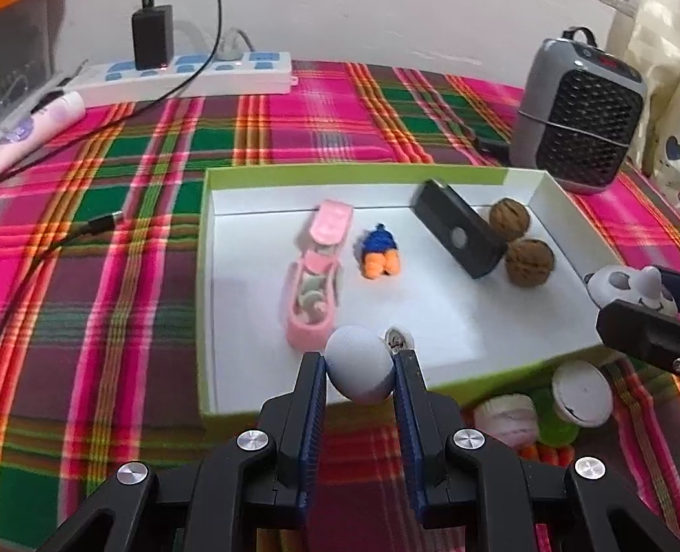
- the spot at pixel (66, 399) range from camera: 14.8 cm.
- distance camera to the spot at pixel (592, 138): 27.0 cm.
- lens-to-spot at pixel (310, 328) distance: 17.1 cm.
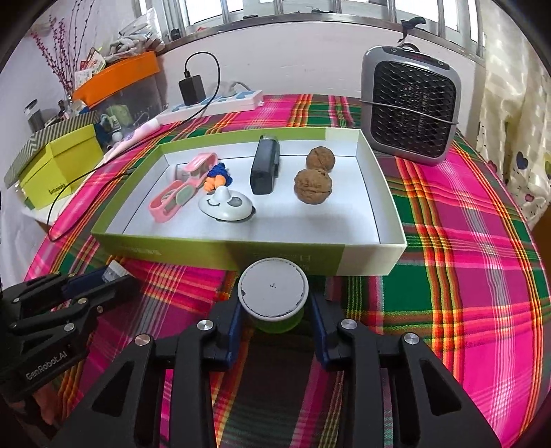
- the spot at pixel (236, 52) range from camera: 39.7 cm.
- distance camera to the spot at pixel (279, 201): 17.9 cm.
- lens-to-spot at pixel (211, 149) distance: 22.3 cm.
